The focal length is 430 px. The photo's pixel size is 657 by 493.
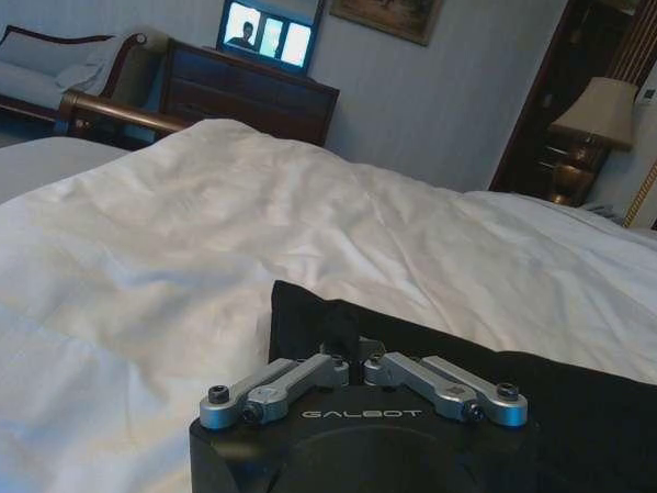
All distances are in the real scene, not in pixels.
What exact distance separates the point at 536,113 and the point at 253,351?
3.810 meters

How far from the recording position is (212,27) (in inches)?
126.51

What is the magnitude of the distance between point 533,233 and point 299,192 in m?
0.672

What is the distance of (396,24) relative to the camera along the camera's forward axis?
10.896ft

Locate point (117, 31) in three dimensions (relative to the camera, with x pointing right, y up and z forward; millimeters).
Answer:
(-1550, 1584, 3156)

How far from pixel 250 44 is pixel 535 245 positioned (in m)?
2.913

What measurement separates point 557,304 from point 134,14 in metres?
3.512

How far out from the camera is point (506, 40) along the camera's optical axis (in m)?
3.444

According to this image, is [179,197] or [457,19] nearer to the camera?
[179,197]

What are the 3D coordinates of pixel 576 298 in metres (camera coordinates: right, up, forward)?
(0.435, -0.091, 0.756)

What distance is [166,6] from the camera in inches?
123.42

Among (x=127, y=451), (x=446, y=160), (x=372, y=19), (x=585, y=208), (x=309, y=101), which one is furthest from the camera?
(x=446, y=160)

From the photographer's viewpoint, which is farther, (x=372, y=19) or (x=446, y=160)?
(x=446, y=160)

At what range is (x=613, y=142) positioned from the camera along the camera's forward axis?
230.1 centimetres

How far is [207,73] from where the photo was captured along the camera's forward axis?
9.415 feet

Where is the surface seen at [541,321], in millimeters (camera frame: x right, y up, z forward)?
(298, -104, 602)

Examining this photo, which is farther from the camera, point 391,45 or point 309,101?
point 391,45

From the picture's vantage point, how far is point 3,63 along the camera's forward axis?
292.7 cm

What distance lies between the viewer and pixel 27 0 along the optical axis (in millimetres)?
3037

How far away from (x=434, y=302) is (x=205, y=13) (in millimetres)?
3365

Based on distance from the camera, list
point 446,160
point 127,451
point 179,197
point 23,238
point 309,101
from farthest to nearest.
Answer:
point 446,160, point 309,101, point 179,197, point 23,238, point 127,451

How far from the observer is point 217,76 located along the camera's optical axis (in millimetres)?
2881

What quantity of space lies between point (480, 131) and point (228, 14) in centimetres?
221.4
